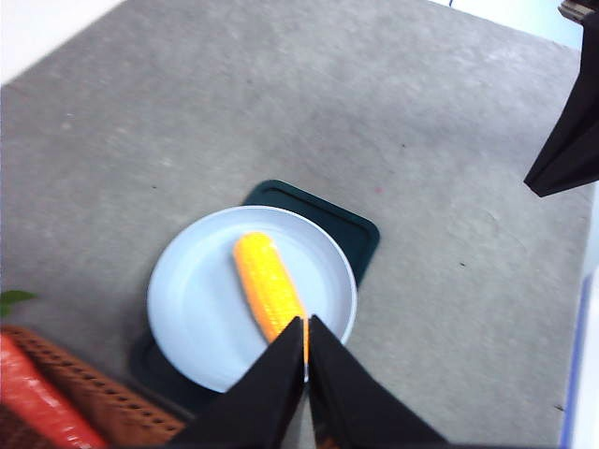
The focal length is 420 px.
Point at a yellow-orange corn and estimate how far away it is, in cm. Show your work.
Position in the image: (267, 295)
Opposite edges: (250, 308), (294, 289)
Size in pixels = sqrt((294 - 250)^2 + (308 - 289)^2) = 48 px
Real size: about 4.8 cm
Depth = focal length * real size / size in pixels = 420 * 4.8 / 48 = 42.0 cm
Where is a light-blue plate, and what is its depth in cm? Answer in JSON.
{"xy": [192, 303], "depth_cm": 44.2}
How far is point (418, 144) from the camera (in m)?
0.597
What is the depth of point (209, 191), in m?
0.532
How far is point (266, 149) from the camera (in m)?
0.575
